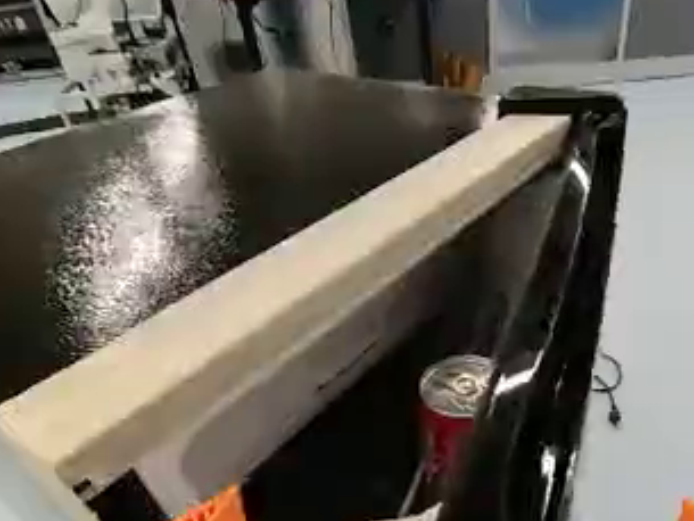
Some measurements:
What's the range from the camera to the point at [274, 149]?
(a) 108 cm
(b) 47 cm
(c) 164 cm
(d) 71 cm
Answer:
(b) 47 cm
Which is the closer of the two, the point at [46, 358] or the point at [435, 48]?
(a) the point at [435, 48]
(b) the point at [46, 358]
Answer:
(b) the point at [46, 358]
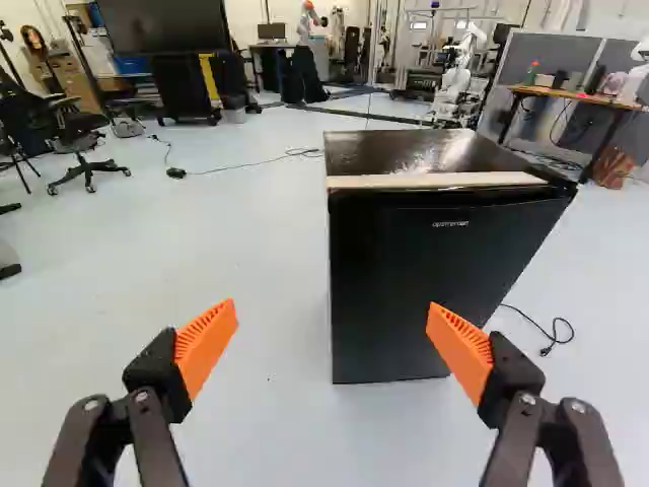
What's the range from the camera to the small fridge seen at [430, 270]?
(a) 114 cm
(b) 503 cm
(c) 54 cm
(d) 239 cm
Answer:
(c) 54 cm
Which is the closer of the two, the point at [337, 69] or the office chair seen at [86, 163]?
(a) the point at [337, 69]
(b) the office chair seen at [86, 163]
Answer:
(b) the office chair seen at [86, 163]
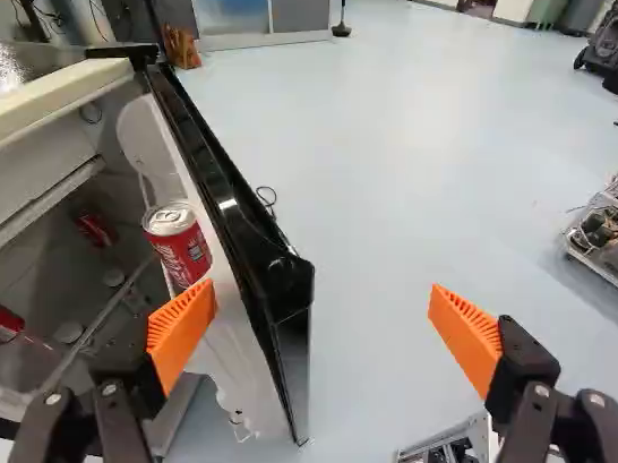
What's the range from the camera to the floor seen at [384, 172]?
(a) 79 cm
(b) 159 cm
Answer:
(b) 159 cm
Which is the closer of the two, the point at [477, 74] or the point at [452, 52]?
(a) the point at [452, 52]
(b) the point at [477, 74]
Answer:
(b) the point at [477, 74]
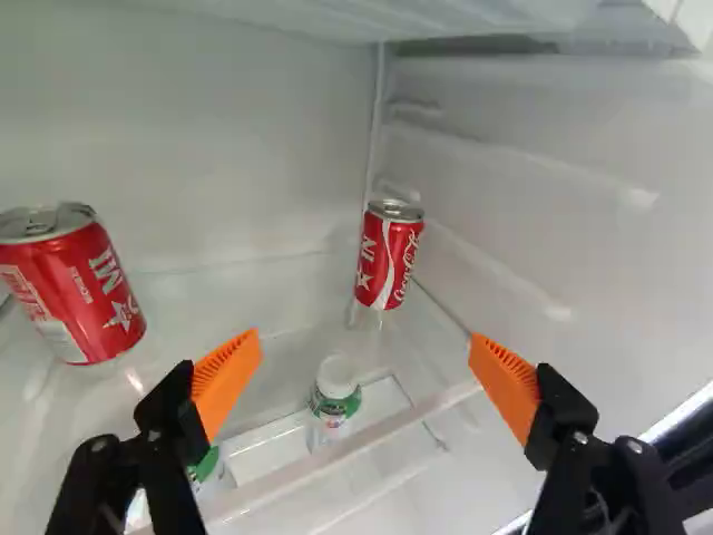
What's the range from the camera to the side wall seen at [580, 222]?
(a) 17 cm
(b) 9 cm
(c) 34 cm
(d) 67 cm
Answer:
(a) 17 cm
Which is the closer of the two, the red can seen at [389, 256] or the point at [130, 489]?
(a) the red can seen at [389, 256]
(b) the point at [130, 489]
Answer:
(b) the point at [130, 489]
